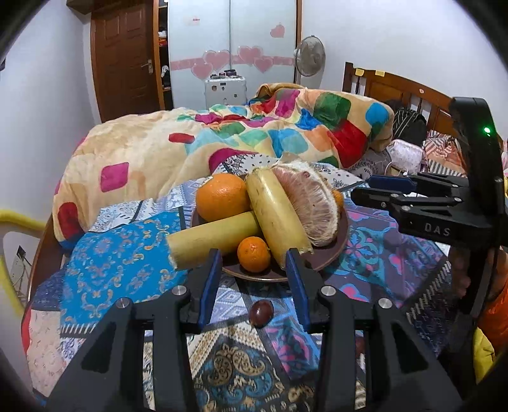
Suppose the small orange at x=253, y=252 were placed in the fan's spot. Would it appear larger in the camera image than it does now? No.
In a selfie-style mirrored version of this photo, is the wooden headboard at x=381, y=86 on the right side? No.
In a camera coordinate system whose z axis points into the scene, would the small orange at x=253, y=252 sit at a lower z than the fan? Yes.
